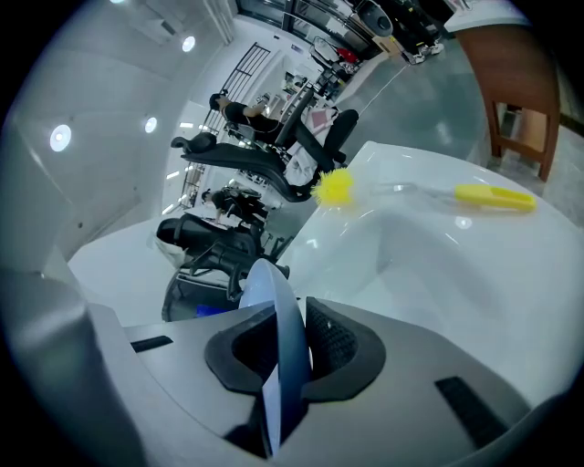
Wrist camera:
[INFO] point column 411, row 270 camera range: 19.0 cm
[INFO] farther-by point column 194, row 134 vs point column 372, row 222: 358.3 cm
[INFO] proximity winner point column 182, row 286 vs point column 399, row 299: point column 399, row 299
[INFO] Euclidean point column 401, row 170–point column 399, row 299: 21.2 cm
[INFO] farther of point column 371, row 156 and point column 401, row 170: point column 371, row 156
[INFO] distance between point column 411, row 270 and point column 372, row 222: 11.5 cm
